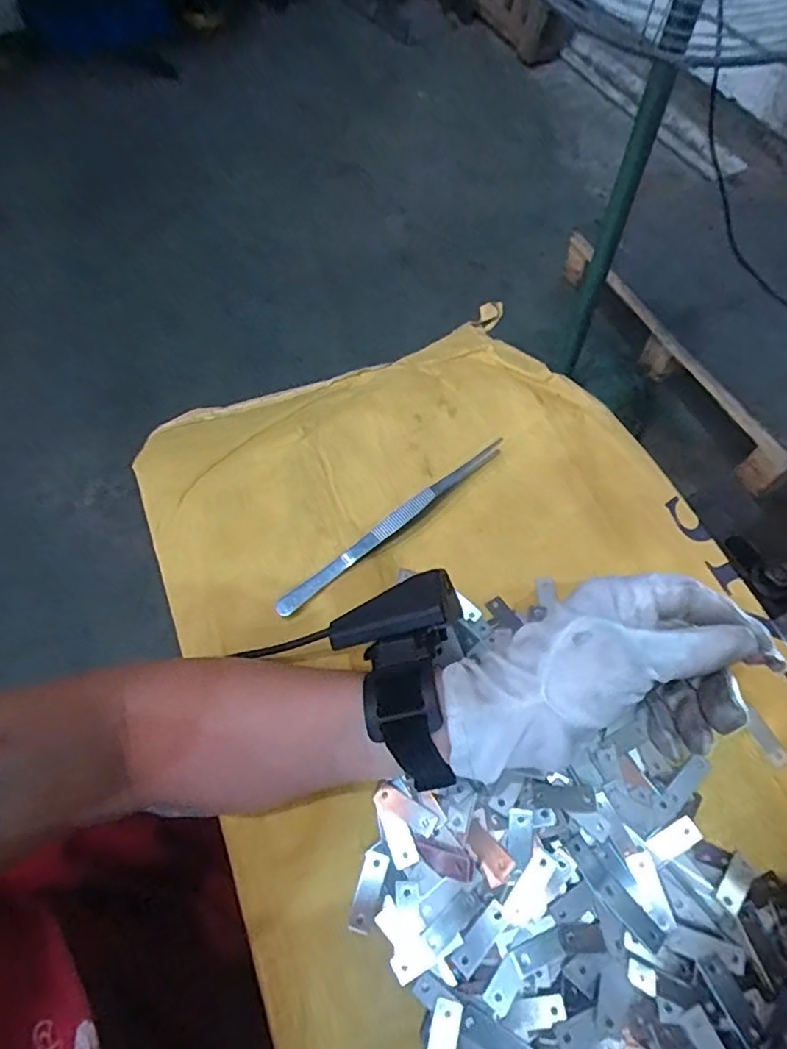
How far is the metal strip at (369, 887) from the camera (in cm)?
29.4
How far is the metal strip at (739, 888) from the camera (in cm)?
29.6
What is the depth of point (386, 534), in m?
0.38
